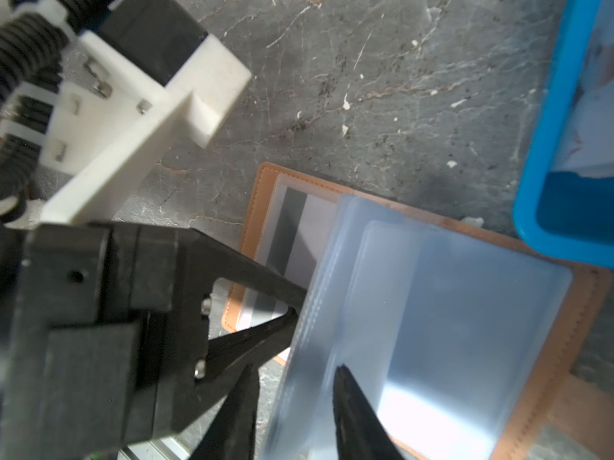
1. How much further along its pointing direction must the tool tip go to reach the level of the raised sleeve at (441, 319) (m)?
0.028 metres
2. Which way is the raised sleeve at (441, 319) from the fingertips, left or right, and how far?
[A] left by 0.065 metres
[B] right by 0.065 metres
B
